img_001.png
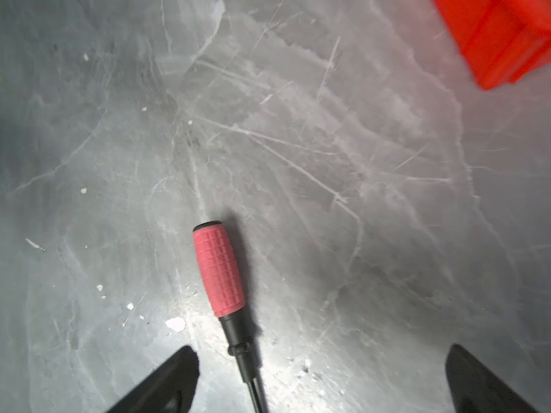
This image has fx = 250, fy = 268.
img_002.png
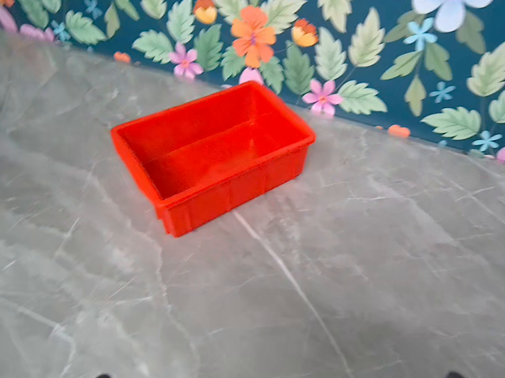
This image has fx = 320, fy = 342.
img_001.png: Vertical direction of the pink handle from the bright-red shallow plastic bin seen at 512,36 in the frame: down
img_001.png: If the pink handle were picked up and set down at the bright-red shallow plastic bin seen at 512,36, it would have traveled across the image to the right.
